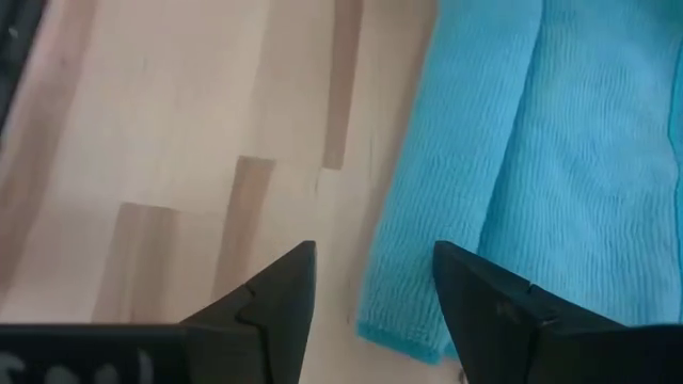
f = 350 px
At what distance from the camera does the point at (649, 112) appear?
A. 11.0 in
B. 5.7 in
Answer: B
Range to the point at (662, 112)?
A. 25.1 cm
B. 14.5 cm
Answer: B
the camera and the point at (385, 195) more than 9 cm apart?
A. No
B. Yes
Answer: B
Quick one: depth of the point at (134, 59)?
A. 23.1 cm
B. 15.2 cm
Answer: B
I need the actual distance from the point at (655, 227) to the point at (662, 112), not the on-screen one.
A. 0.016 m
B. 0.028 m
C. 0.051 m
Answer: C
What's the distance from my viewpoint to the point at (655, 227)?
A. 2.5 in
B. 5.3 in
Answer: B
